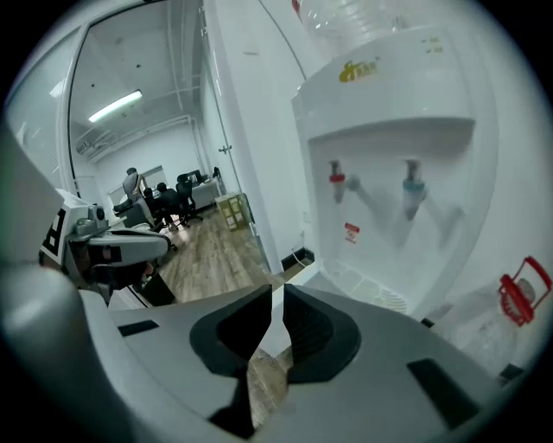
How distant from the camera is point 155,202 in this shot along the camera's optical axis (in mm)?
2369

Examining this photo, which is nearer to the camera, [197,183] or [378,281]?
[378,281]

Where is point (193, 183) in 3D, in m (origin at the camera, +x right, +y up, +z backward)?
(-2.388, 1.086, -3.310)

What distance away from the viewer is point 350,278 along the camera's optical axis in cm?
27.2

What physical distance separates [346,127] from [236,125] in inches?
23.81

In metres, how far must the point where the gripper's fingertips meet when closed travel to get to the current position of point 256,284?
0.896

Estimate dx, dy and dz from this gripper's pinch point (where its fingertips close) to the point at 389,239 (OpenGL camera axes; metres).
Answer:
(0.205, 0.022, -0.081)

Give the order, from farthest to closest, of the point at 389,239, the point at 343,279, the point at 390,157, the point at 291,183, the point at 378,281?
the point at 291,183 → the point at 343,279 → the point at 378,281 → the point at 389,239 → the point at 390,157

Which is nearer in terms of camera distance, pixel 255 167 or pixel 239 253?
pixel 255 167

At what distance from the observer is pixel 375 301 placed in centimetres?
20.3

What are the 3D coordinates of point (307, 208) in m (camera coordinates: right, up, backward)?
(0.184, 0.082, -0.770)

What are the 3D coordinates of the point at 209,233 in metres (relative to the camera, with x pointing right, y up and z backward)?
(-1.104, -0.189, -2.018)

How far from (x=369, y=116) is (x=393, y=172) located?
0.086 m

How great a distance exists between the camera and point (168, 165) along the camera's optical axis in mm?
3095

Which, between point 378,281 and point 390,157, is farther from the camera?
point 378,281

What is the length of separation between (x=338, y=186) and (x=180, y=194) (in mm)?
3147

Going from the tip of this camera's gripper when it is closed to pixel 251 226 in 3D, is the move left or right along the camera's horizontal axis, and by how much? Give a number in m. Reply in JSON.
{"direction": "left", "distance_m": 0.150}

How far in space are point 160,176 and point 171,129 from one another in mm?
1495

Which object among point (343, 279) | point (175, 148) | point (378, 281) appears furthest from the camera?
point (175, 148)

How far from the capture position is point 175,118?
8.638ft

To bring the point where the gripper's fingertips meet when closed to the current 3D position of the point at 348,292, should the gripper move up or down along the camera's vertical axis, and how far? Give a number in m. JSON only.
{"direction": "down", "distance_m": 0.098}

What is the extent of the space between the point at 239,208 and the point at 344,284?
68.95 inches

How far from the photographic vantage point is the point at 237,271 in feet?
3.506

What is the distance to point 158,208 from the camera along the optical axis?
2.410 meters

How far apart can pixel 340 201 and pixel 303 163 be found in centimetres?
11.6

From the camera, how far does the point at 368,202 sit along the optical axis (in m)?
0.204

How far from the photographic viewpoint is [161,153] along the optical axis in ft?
9.482
